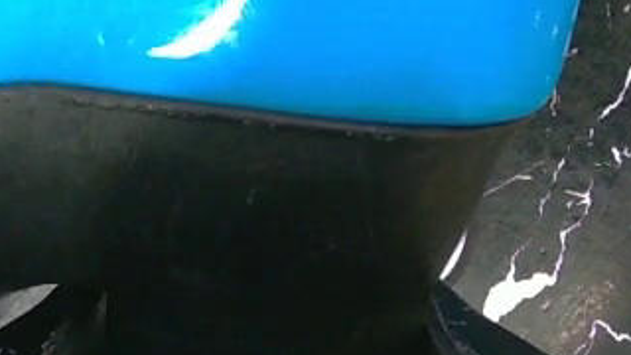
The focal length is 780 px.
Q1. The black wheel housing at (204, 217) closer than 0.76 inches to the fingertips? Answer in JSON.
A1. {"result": false}

